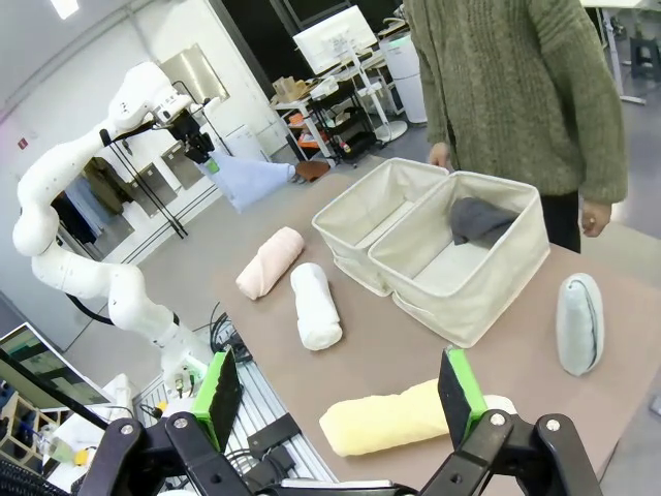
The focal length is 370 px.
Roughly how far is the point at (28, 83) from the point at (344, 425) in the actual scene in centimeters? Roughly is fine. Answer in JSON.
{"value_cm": 451}
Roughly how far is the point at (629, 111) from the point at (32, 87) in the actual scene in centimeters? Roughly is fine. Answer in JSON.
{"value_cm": 569}
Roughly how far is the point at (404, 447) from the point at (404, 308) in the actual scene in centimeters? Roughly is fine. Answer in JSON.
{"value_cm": 27}
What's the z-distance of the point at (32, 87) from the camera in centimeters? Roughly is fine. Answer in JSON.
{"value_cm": 281}
